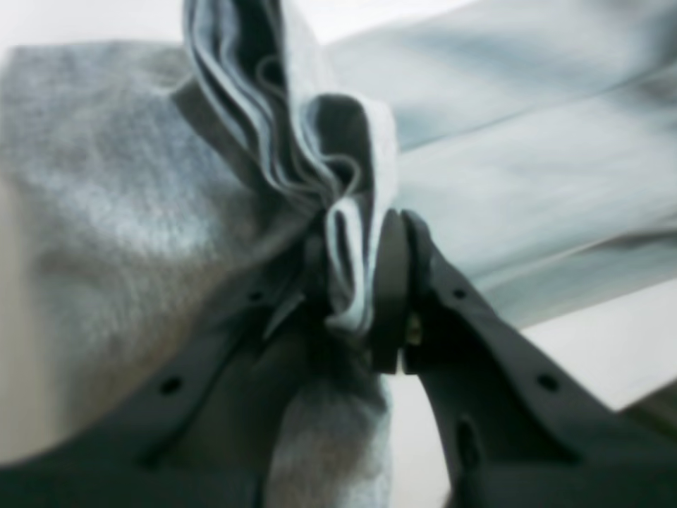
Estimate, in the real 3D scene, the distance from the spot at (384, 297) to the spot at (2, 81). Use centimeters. 19.2
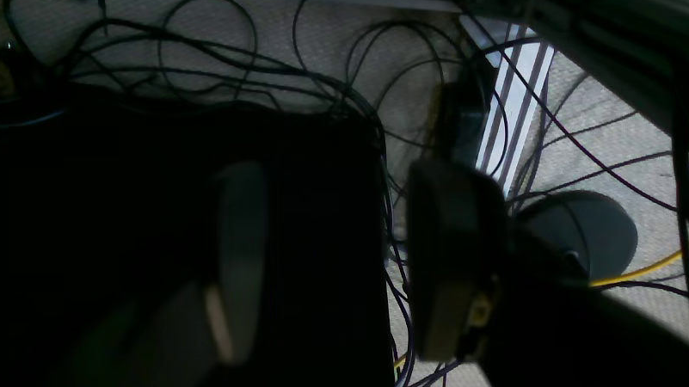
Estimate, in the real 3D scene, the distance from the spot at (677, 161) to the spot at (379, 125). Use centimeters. 44.2
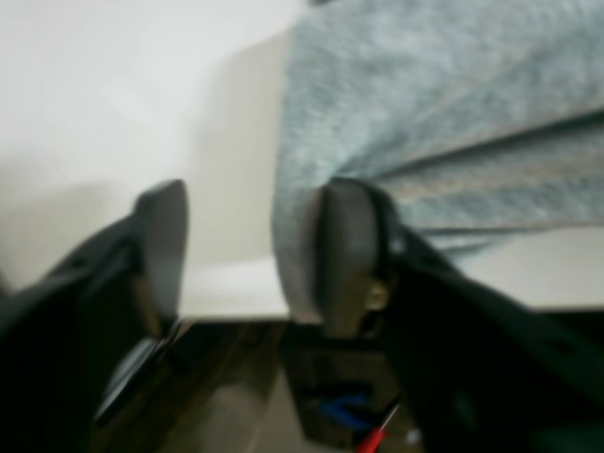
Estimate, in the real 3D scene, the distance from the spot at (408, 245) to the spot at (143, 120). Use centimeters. 15.8
